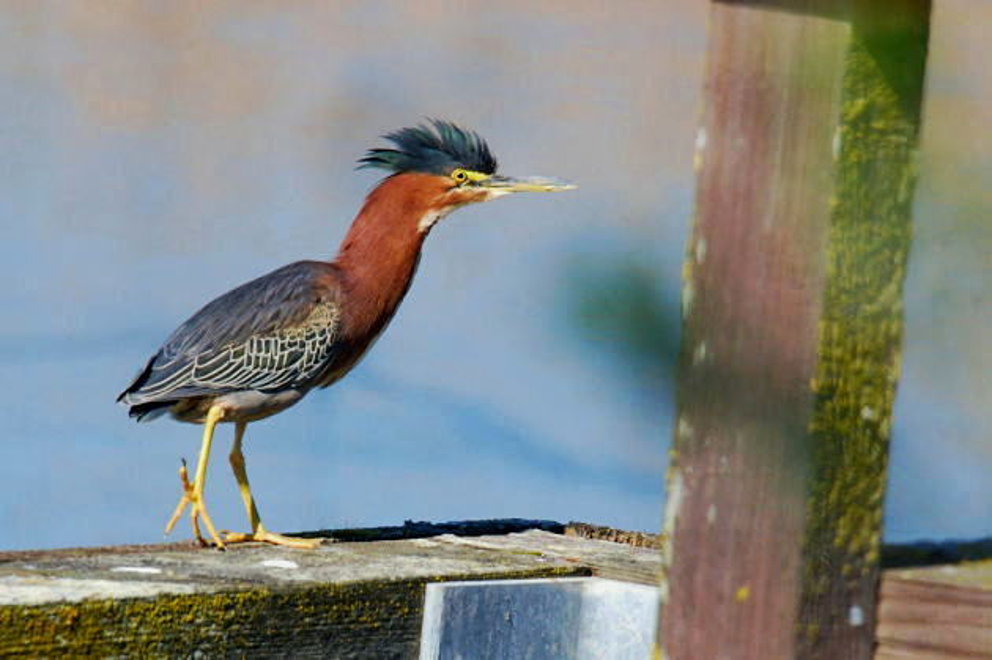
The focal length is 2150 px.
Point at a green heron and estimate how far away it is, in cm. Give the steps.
Location: (314, 309)
Edge pixels: (166, 530), (477, 136)
Apparent size = √((477 - 166)² + (530 - 136)²) = 502 px
Real size ≈ 36.0 cm
Distance from the camera = focal length · real size / apparent size = 2150 · 36.0 / 502 = 154.2 cm
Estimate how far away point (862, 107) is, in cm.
80.7
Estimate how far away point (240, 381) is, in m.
1.505
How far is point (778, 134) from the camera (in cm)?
81.6
